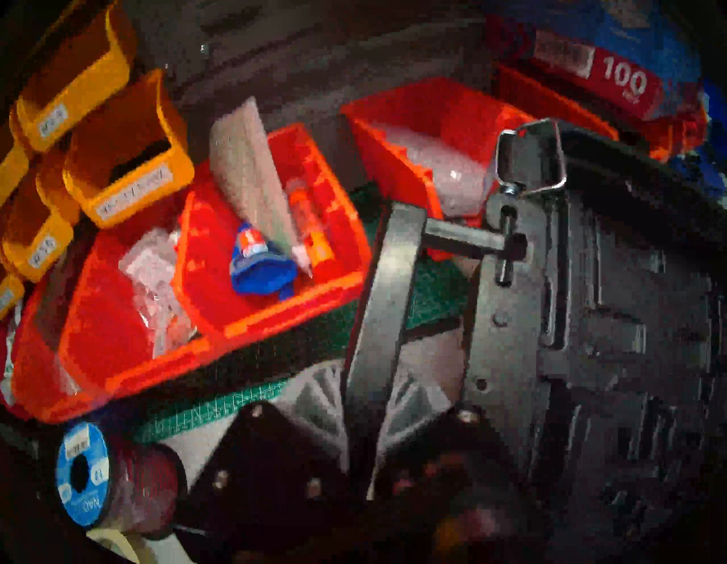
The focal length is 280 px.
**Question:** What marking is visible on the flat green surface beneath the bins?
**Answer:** The green surface is marked with fine, pale grid lines.

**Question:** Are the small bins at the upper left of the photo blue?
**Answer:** No, they are yellow.

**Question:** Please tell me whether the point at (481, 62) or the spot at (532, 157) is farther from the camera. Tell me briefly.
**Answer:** Looks like the point at (481, 62).

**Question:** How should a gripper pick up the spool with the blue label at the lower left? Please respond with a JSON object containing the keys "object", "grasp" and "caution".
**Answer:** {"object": "spool with a blue label", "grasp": "Close the jaws gently across the outer rims of the spool.", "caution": "Avoid snagging or unwinding the material wound around it."}

